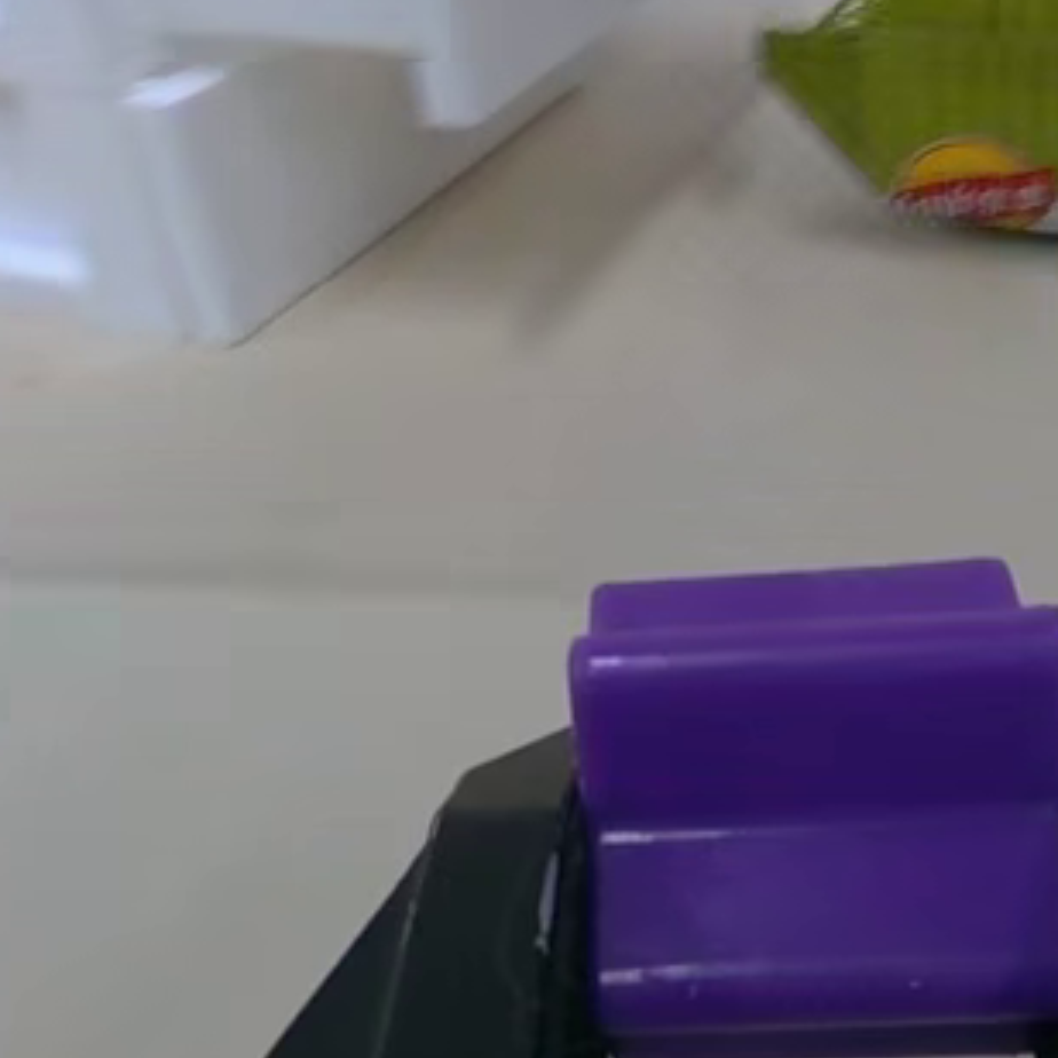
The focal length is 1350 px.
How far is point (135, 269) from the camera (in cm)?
29.3
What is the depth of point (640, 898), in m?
0.078
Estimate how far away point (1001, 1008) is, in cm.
7.3
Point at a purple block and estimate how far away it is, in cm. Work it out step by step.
Location: (826, 760)
Edge pixels: (821, 574), (852, 1057)
Size in the image = √((852 - 821)² + (1057 - 574)²) = 484 px
Physical size ≈ 2.9 cm
Depth = focal length · physical size / size in the image = 1350 · 2.9 / 484 = 8.1 cm
